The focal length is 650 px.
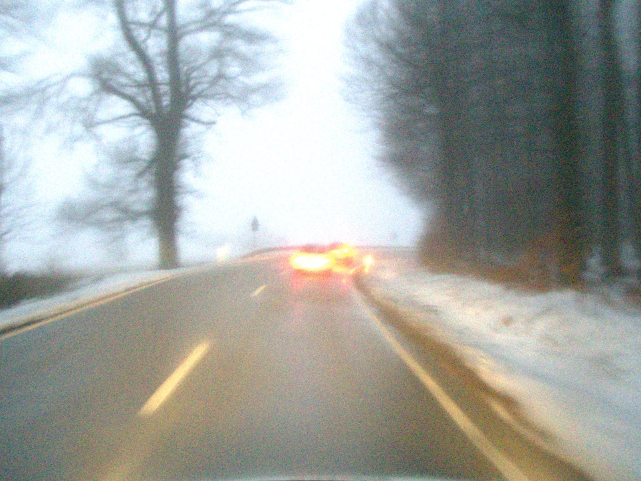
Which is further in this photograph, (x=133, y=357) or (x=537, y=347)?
(x=537, y=347)

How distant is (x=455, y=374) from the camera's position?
7988 millimetres

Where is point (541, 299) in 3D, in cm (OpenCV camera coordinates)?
(572, 146, 1688)

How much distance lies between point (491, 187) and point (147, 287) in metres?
11.1

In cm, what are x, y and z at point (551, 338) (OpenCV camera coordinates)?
(421, 170, 1192)

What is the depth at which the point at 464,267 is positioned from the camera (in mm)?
26906

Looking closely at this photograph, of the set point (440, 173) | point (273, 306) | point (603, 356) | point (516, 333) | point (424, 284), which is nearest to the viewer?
point (603, 356)

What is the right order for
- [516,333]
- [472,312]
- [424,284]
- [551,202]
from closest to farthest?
1. [516,333]
2. [472,312]
3. [551,202]
4. [424,284]

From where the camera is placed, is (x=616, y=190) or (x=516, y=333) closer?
(x=516, y=333)

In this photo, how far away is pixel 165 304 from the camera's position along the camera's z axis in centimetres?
1445

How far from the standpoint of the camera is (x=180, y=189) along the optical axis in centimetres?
3751

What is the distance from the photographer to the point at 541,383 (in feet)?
24.9

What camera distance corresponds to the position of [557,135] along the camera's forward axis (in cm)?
1835

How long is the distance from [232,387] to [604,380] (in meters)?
5.26

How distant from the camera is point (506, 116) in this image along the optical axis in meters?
19.9

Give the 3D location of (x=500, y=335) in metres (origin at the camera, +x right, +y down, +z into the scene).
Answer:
(3.65, 1.83, 13.16)

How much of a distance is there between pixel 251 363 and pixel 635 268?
14773 mm

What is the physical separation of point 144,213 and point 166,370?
30.8 metres

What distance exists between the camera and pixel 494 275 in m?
22.2

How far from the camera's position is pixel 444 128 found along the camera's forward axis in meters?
31.6

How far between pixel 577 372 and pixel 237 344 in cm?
500

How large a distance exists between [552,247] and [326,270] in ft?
42.9

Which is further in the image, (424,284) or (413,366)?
(424,284)
